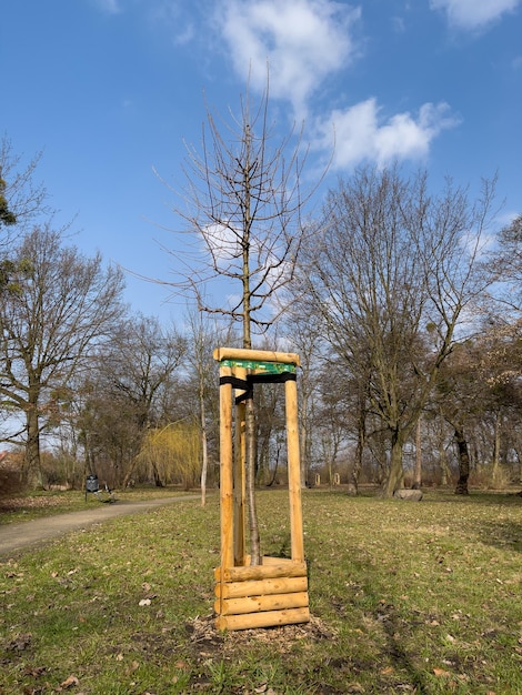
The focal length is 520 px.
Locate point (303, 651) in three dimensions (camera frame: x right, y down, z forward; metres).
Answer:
(0.33, 2.33, 4.00)

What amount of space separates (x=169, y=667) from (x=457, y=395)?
81.5ft

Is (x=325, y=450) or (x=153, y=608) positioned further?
(x=325, y=450)

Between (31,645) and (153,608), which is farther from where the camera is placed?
(153,608)

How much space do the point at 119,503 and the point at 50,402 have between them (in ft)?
17.6

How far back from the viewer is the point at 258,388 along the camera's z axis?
35.4 meters

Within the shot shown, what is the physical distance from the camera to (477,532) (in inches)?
405

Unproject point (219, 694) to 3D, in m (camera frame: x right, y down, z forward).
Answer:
(-0.26, 2.20, 3.30)

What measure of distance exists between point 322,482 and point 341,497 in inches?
1196

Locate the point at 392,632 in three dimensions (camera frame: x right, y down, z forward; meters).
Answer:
(1.13, 2.44, 4.47)

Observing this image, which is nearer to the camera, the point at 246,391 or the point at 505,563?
the point at 246,391

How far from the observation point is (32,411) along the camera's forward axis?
2275 cm

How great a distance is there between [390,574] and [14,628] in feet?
14.0

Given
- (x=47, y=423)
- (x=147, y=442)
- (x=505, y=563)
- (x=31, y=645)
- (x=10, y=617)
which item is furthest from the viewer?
(x=147, y=442)

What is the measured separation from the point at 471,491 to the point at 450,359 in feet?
34.5

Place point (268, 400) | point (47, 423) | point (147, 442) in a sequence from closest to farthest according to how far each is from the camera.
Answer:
point (47, 423)
point (147, 442)
point (268, 400)

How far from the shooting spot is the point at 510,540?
9.35 metres

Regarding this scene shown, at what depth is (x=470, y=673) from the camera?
3.73 m

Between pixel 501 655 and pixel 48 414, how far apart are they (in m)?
21.8

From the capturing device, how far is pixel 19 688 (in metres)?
3.37

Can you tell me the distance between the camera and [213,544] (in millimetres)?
8672

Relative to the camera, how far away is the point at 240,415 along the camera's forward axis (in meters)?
5.29

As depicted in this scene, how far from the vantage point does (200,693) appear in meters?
3.32
